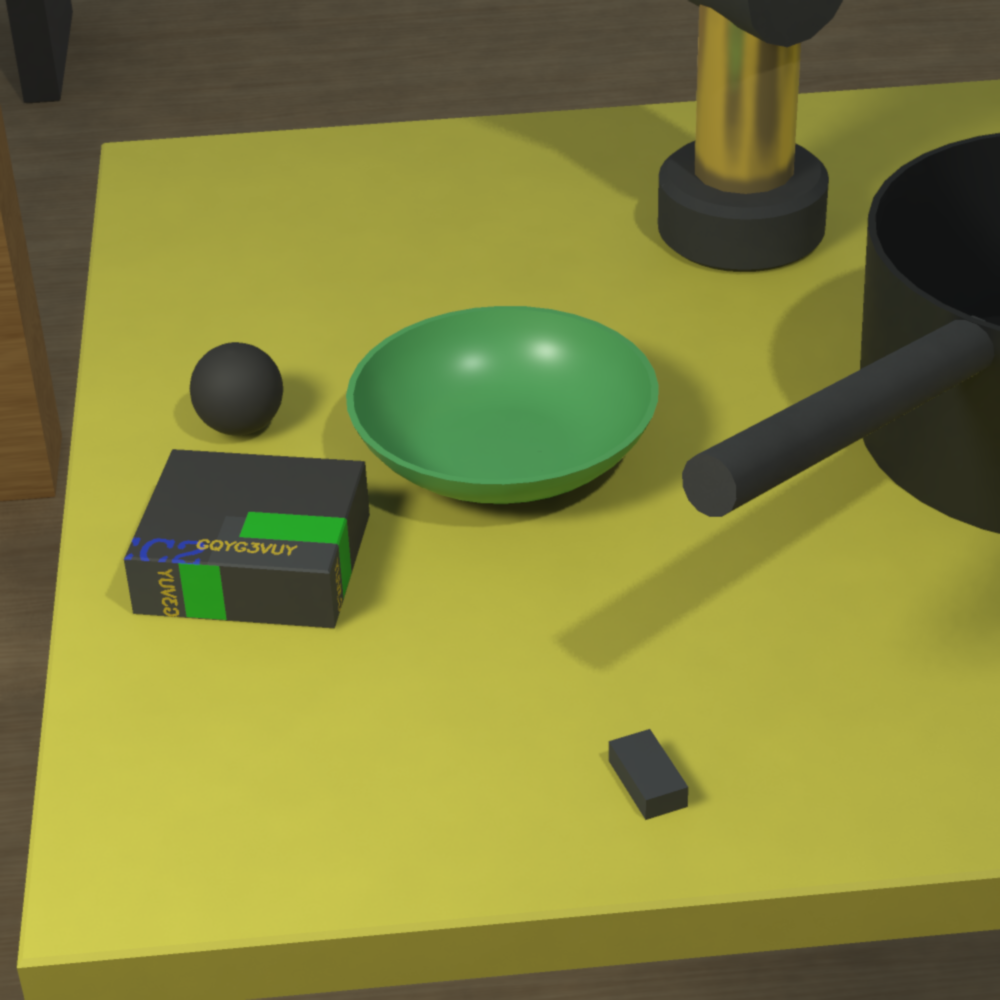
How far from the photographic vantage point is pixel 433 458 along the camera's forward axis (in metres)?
0.918

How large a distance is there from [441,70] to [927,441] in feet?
8.141

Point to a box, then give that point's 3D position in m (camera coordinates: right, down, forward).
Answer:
[249,538], at (-0.096, 0.015, 0.839)

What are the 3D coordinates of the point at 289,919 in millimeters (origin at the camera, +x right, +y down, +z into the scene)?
(-70, 139, 724)

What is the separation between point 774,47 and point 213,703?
399 millimetres

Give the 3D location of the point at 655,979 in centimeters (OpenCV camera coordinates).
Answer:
(13.4, 41.2, 188.3)

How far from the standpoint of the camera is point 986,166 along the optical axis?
944mm

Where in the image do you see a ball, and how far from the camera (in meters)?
(236, 388), 0.915 meters

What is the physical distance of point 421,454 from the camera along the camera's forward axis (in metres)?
0.920

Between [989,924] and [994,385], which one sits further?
[994,385]

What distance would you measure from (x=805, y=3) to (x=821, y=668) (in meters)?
0.319

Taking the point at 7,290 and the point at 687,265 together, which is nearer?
the point at 687,265

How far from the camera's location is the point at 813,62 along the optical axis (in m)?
3.247

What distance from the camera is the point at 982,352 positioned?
0.818 meters

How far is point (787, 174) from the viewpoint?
3.379 ft

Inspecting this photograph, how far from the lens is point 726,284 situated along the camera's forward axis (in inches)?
40.45

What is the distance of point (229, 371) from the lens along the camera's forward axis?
91.6 cm

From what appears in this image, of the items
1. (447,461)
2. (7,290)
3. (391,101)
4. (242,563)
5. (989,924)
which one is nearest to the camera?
(989,924)

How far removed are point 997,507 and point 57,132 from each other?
2479 mm
